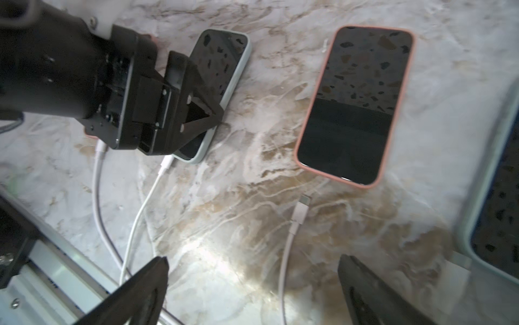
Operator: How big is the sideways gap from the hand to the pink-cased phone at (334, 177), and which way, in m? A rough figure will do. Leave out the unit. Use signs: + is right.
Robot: +0.07
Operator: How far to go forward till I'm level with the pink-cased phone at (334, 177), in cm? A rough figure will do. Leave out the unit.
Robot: 7
